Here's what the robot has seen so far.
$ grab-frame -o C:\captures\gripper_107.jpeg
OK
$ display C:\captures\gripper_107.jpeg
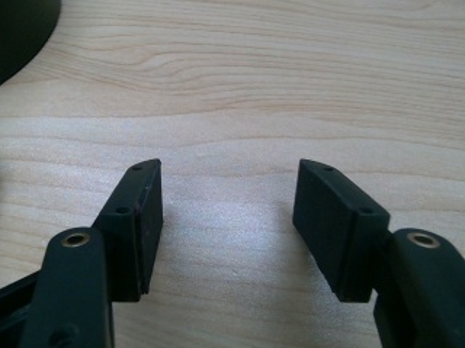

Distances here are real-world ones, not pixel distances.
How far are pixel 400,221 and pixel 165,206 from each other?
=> 8 centimetres
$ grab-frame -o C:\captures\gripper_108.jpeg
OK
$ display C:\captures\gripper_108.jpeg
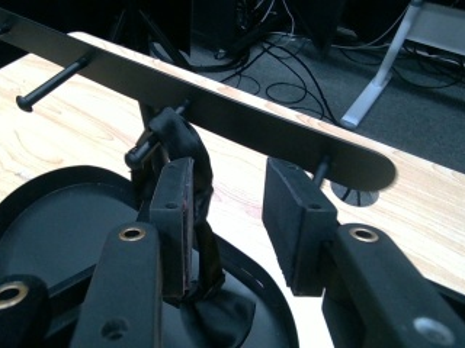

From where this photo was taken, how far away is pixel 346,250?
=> 7 centimetres
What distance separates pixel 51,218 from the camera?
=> 31 centimetres
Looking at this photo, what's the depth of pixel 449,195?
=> 35 centimetres
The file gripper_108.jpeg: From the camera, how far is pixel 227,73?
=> 162 centimetres
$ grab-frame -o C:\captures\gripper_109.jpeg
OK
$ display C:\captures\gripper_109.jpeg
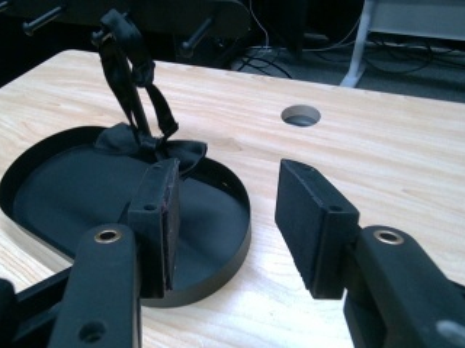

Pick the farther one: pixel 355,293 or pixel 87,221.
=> pixel 87,221
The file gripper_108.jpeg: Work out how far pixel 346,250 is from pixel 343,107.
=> 152 centimetres
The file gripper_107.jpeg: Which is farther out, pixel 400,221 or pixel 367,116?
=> pixel 367,116
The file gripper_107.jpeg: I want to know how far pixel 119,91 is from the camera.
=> 13 centimetres
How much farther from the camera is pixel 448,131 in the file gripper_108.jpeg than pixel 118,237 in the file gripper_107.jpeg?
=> 133 centimetres
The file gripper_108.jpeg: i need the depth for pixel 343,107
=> 147 centimetres
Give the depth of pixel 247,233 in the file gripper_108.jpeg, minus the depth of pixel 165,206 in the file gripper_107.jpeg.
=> 20 centimetres
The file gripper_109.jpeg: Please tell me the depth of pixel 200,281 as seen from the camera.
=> 24 centimetres
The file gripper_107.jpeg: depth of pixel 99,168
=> 11 centimetres
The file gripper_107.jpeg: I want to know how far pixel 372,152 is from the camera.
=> 13 centimetres
